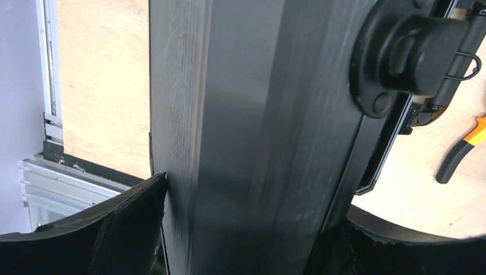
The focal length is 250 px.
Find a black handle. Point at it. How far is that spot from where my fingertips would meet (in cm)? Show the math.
Where the fingertips would meet: pixel (233, 180), depth ≈ 14.8 cm
Black handle: pixel (463, 147), depth ≈ 28.7 cm
Ahead = object depth - fingertip depth = 28.7 - 14.8 = 13.9 cm
Right of the fingertips ≈ 26.3 cm
Down from the fingertips ≈ -1.5 cm
Straight-line distance = sqrt(ahead^2 + right^2 + down^2) = sqrt(13.9^2 + 26.3^2 + (-1.5)^2) = 29.8 cm
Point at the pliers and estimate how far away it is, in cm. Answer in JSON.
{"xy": [446, 168], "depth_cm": 30.2}
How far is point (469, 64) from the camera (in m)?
0.246
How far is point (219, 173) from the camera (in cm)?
6.8
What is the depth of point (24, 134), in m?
0.388
